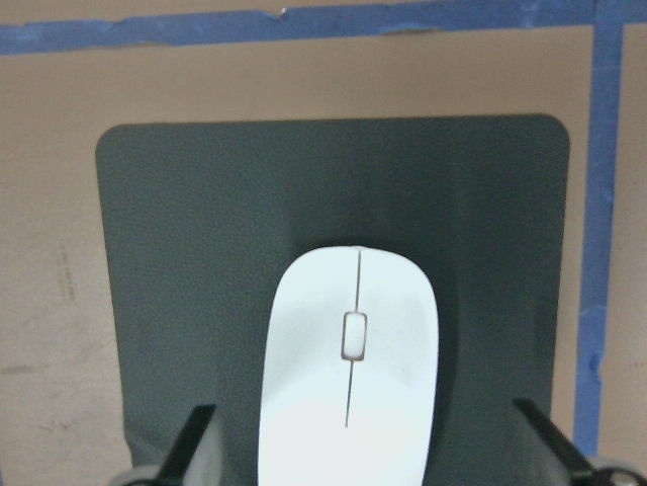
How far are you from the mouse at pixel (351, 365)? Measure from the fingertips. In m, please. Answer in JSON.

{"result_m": 0.018}

